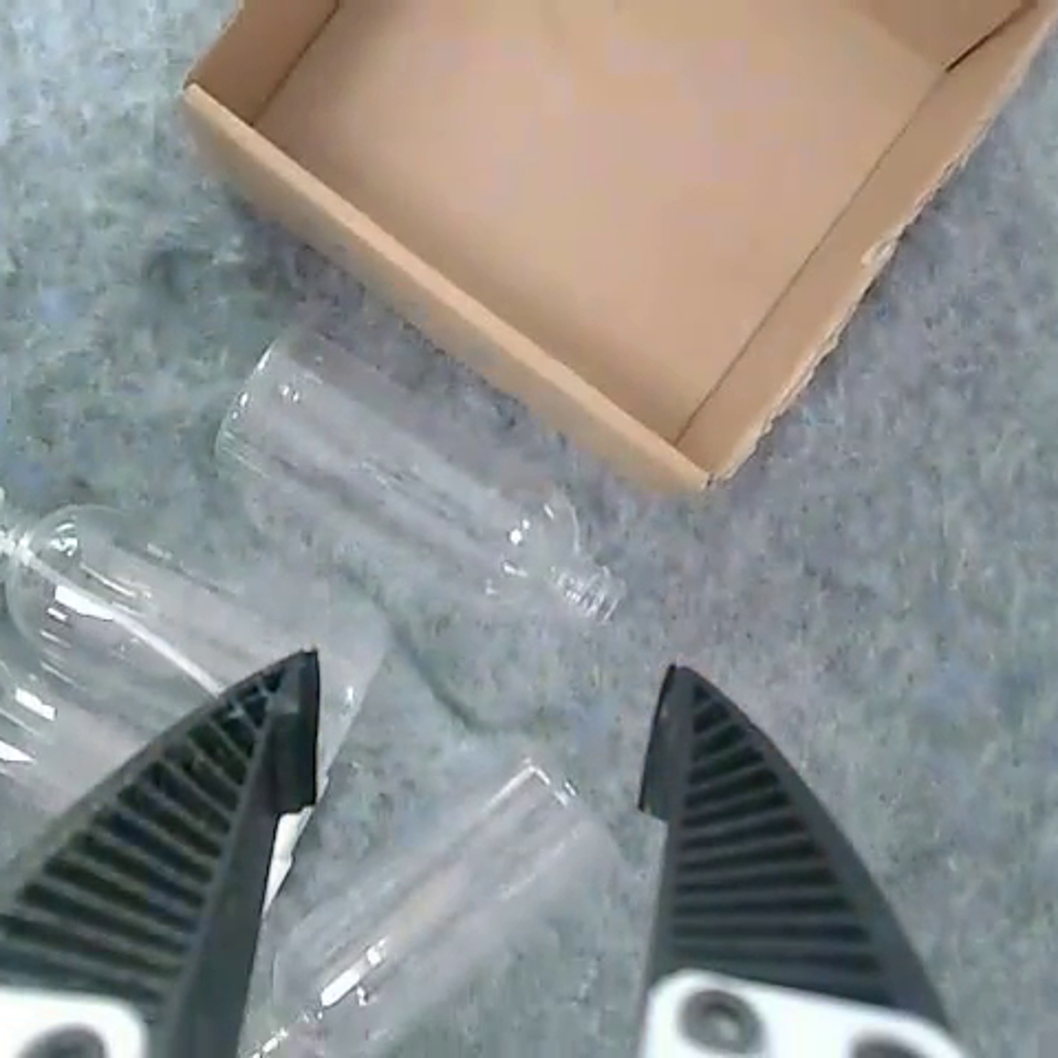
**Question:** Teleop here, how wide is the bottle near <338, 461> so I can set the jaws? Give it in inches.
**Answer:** I'd say 2 inches.

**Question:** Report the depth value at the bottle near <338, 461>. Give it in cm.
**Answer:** Looks like 28 centimetres.

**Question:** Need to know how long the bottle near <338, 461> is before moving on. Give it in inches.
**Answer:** close to 5 inches

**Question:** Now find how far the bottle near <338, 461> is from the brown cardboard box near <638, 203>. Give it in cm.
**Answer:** It comes to 11 centimetres.

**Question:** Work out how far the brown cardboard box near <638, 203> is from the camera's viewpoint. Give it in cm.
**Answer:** About 28 centimetres from the camera.

